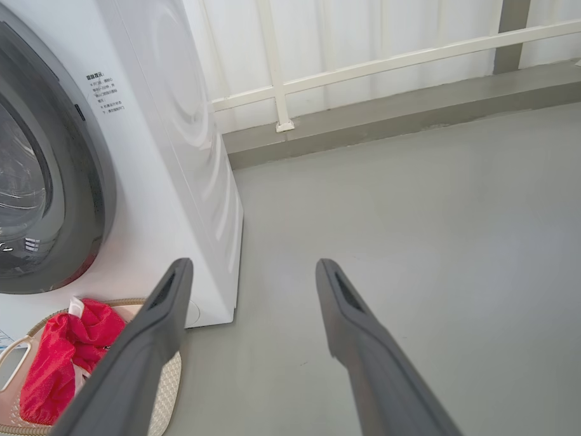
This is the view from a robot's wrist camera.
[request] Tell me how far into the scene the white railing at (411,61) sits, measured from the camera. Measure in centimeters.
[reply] 119.8 centimeters.
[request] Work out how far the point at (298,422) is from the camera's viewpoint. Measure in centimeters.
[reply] 47.3 centimeters.
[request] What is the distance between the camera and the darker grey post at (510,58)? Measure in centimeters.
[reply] 133.0 centimeters.
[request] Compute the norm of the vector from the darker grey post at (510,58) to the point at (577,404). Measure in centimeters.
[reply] 132.8 centimeters.
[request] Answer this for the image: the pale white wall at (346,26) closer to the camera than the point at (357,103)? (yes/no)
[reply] Yes.
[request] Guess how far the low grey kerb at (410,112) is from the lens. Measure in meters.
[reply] 1.185 meters.
